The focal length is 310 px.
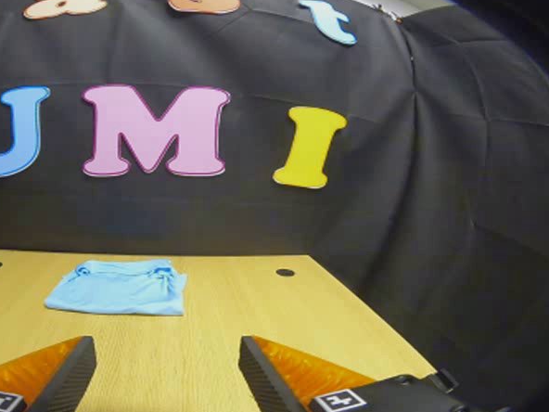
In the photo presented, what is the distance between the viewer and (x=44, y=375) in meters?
0.070

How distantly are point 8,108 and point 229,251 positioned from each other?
0.452 meters

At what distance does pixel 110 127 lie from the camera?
1.153ft

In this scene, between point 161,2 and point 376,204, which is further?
point 376,204

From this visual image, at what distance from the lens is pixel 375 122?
502mm

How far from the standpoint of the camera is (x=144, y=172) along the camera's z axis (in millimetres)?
396

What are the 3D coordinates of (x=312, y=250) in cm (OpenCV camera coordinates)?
(7.7, 9.2, 56.2)

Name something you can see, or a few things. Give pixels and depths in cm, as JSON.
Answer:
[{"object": "table", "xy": [175, 384], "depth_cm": 20.6}]

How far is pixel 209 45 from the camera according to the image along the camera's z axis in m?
0.360

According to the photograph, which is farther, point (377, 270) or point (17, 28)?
point (377, 270)

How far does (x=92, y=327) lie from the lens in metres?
0.248

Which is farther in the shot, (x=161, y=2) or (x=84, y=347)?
(x=161, y=2)

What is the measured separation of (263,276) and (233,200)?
0.144m

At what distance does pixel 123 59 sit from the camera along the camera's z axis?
325 mm

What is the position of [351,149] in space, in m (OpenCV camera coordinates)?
(0.143, -0.110, 0.508)

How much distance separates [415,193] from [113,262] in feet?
1.913

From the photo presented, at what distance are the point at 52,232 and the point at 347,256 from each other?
55.0 centimetres

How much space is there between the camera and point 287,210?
0.509 metres
